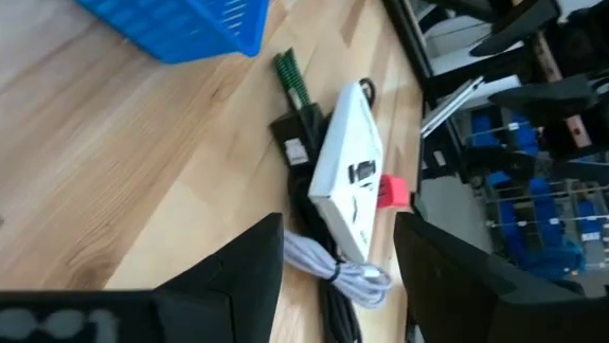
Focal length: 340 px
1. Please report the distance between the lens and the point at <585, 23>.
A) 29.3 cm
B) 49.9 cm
A
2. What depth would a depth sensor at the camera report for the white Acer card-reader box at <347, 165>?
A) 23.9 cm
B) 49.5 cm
A
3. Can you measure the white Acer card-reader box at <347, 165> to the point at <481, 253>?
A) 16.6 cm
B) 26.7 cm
A
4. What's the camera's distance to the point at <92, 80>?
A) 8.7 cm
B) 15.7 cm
B
